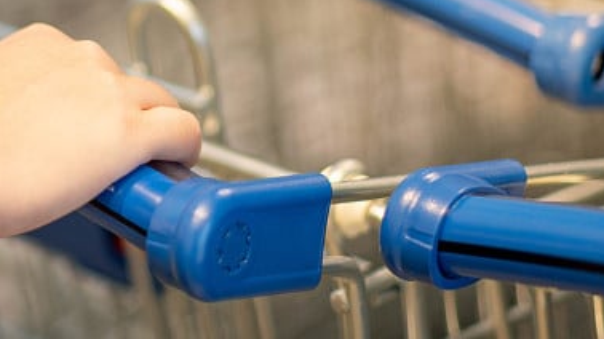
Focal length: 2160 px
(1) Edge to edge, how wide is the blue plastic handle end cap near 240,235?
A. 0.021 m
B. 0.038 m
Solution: B
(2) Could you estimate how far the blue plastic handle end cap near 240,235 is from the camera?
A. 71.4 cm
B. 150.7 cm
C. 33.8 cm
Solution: A
